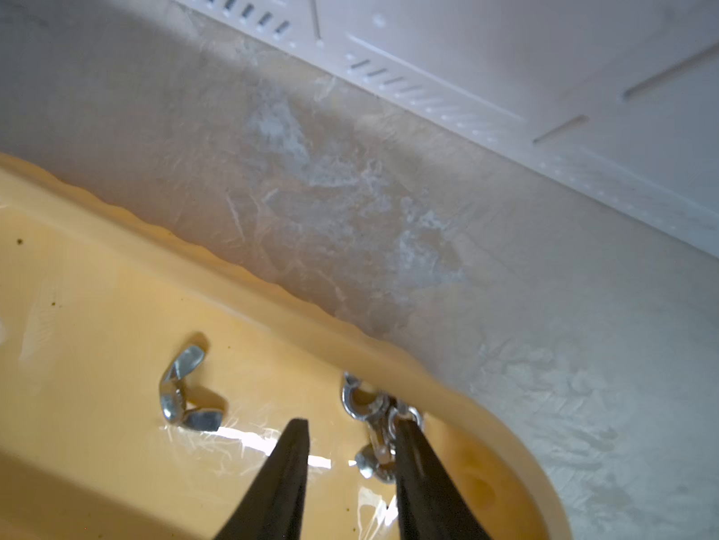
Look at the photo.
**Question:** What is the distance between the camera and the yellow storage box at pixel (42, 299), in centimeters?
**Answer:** It's about 11.9cm away.

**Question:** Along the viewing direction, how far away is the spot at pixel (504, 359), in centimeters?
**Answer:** I'd say 13.3cm.

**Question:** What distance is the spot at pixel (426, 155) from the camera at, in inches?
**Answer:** About 4.9in.

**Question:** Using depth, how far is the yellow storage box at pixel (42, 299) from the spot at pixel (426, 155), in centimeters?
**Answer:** The distance is about 16.4cm.

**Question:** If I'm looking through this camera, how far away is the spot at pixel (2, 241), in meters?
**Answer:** I'd say 0.116m.

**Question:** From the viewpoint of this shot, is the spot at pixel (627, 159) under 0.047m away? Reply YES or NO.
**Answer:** NO

